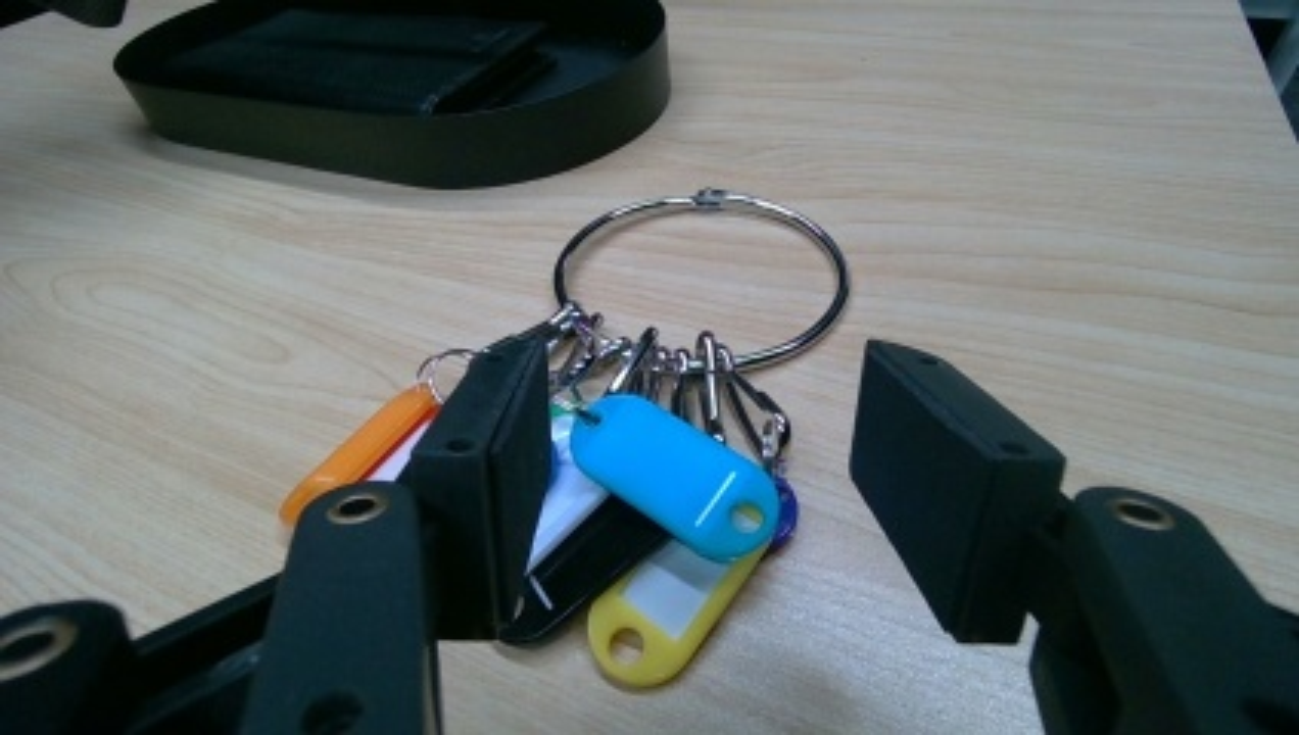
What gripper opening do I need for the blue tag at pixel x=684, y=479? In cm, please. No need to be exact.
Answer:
2 cm
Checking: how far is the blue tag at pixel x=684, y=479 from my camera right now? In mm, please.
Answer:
133 mm
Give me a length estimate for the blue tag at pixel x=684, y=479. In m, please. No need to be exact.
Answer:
0.05 m
